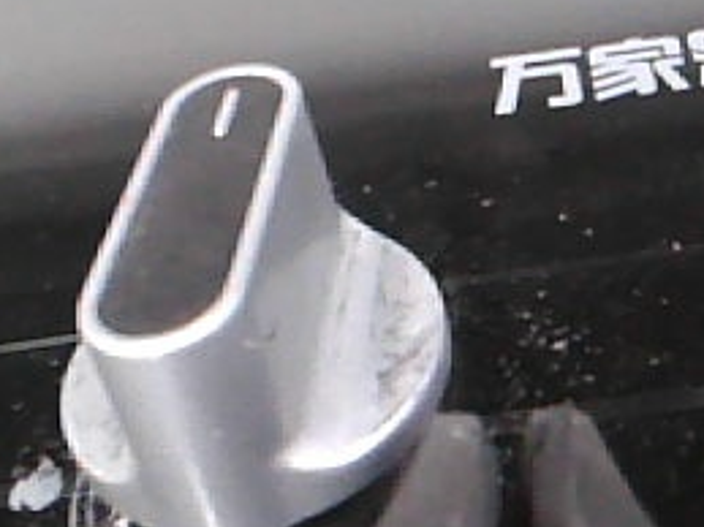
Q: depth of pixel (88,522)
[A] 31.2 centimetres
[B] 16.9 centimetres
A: [B] 16.9 centimetres
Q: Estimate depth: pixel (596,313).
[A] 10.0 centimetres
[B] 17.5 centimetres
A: [B] 17.5 centimetres
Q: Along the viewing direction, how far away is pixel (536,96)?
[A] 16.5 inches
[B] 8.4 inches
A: [B] 8.4 inches
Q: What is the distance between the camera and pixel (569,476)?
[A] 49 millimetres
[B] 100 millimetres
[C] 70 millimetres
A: [B] 100 millimetres
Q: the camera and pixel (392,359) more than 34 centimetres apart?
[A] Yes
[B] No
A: [B] No
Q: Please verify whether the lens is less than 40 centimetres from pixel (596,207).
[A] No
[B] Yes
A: [B] Yes
